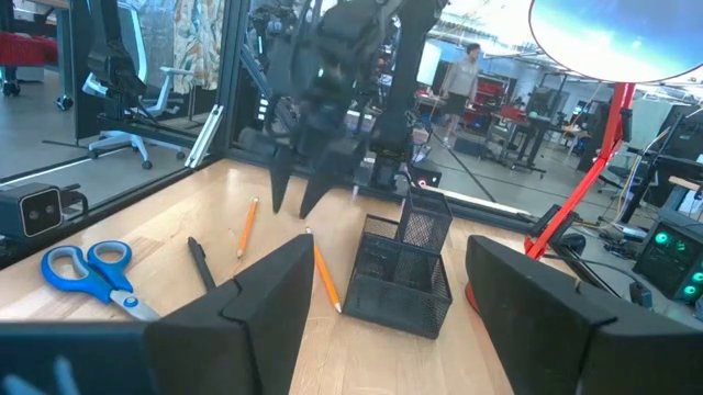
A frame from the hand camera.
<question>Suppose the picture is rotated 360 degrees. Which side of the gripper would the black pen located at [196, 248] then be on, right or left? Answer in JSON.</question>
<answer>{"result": "left"}</answer>
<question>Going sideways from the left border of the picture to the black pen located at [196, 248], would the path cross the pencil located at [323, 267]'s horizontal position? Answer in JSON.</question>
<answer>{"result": "no"}</answer>
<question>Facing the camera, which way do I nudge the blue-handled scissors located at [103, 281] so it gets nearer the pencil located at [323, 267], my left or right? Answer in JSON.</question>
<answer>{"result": "left"}</answer>
